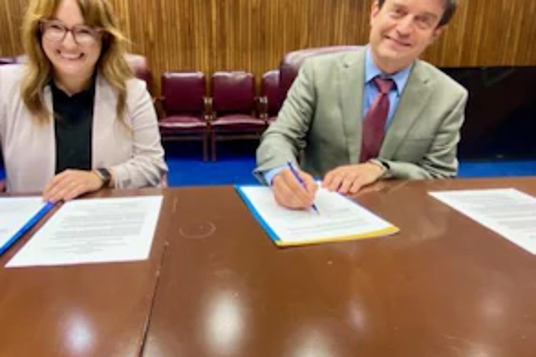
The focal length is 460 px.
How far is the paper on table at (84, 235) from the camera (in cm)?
84.2
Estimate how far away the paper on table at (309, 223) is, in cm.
89.8
